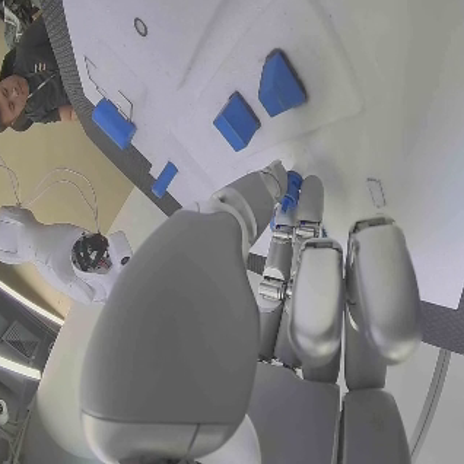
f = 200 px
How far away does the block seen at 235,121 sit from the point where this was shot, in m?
roughly 0.099m

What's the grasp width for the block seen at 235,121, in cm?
roughly 2.0cm

